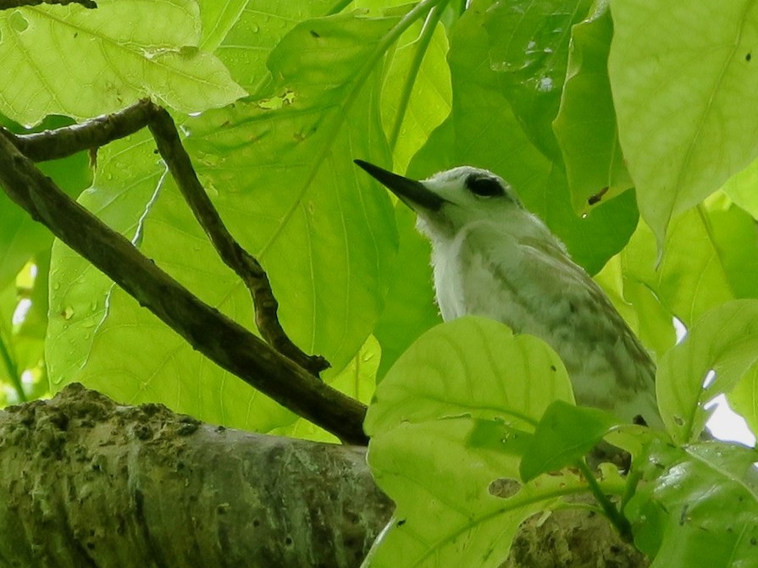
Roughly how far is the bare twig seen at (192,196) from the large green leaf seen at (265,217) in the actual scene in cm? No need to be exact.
10 cm

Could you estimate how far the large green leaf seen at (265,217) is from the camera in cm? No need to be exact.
99 cm

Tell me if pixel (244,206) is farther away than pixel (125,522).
Yes

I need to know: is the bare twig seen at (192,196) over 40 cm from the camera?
Yes

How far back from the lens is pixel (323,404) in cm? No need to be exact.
83 cm

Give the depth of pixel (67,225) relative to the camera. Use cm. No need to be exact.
84 cm

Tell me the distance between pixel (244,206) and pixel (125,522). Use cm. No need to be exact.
22 cm

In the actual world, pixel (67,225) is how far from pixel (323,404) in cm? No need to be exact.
13 cm

